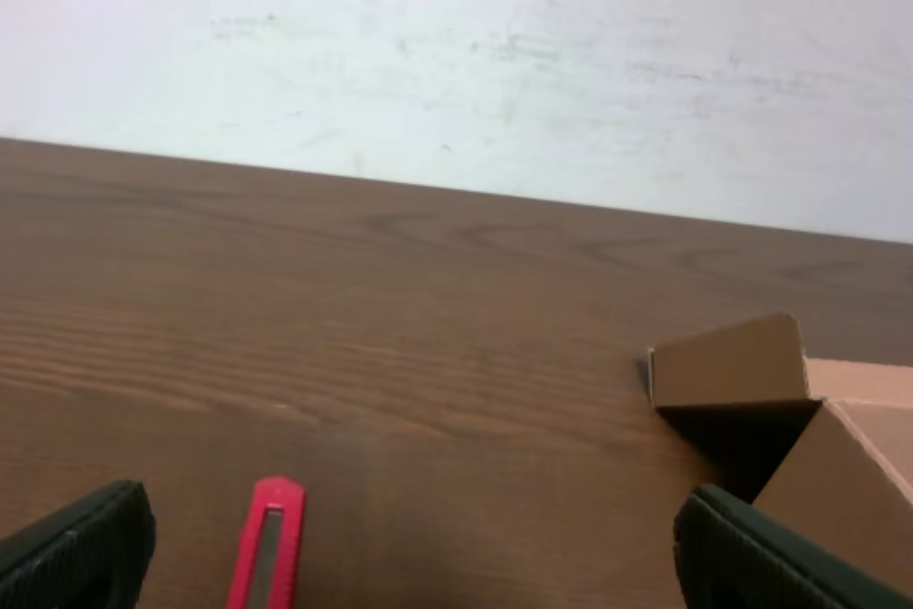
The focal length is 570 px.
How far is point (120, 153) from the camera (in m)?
0.58
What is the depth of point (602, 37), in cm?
49.3
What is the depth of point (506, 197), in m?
0.59
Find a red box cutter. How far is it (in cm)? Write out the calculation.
Position in the image: (259, 594)
Edges: (240, 549), (295, 557)
Size in pixels = sqrt((295 - 240)**2 + (557 - 549)**2) = 56 px
Physical size ~ 2.4 cm
Depth = focal length * physical size / size in pixels = 570 * 2.4 / 56 = 24.4 cm
